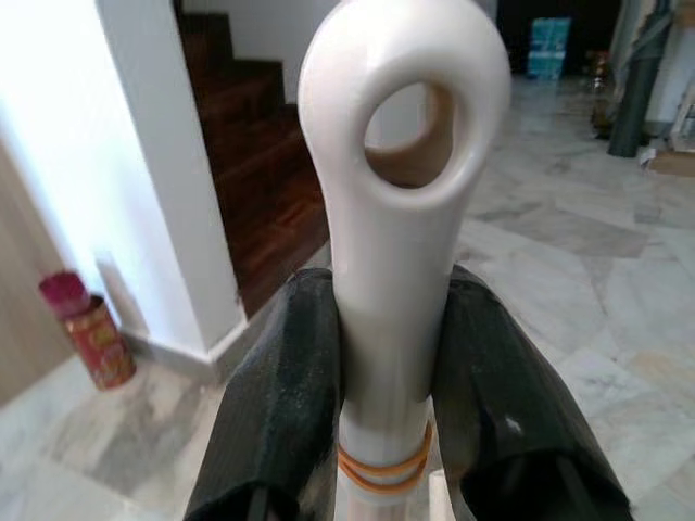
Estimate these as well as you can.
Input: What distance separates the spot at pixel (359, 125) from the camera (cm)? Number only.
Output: 5.9
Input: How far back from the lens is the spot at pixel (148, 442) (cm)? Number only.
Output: 96.4
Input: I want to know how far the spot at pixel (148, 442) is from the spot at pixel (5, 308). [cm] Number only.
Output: 45.6
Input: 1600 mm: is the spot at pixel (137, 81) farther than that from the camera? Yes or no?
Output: No
